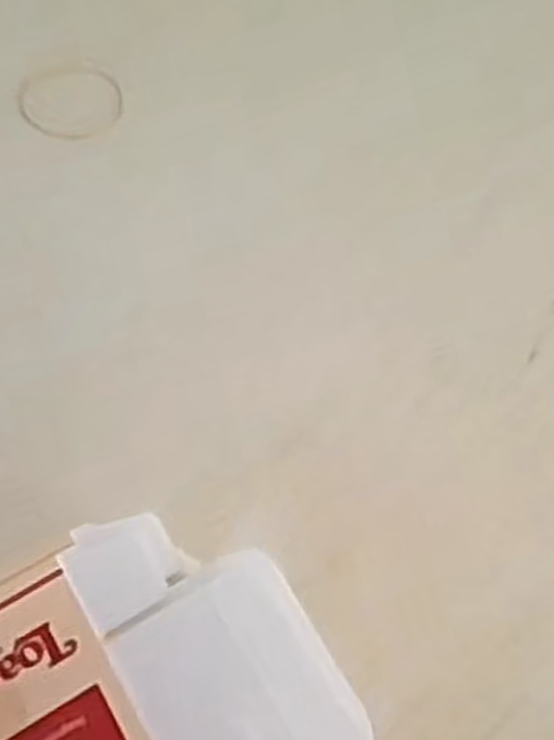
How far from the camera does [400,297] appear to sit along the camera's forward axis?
1.361 feet

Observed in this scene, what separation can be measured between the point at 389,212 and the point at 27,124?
0.605 ft

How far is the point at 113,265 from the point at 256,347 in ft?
0.256

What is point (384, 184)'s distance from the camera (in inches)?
17.79

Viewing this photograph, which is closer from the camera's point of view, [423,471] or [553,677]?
[553,677]

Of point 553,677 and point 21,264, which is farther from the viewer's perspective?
point 21,264

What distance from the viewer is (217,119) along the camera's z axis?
481mm

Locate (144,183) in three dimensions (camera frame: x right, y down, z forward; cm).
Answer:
(-6.2, -8.7, 46.0)

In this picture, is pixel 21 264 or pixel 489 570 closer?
pixel 489 570

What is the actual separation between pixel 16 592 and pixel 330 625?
0.110 meters

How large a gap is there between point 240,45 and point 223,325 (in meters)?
0.175

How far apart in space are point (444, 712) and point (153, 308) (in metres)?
0.201

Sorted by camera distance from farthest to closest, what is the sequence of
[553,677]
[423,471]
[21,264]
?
[21,264] > [423,471] > [553,677]

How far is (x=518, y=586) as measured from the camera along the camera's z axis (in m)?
0.353

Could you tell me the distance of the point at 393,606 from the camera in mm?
349

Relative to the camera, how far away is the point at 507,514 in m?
0.367

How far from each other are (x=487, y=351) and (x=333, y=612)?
12.6cm

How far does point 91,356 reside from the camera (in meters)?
0.413

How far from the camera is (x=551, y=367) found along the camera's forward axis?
396 mm

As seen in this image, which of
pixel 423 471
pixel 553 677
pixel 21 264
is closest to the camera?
pixel 553 677

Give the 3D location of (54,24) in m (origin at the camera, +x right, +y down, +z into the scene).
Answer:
(-0.114, -0.178, 0.507)

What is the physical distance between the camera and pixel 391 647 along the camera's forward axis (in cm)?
34.2

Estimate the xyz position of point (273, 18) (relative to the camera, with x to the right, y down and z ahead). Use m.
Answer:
(-0.002, -0.186, 0.517)
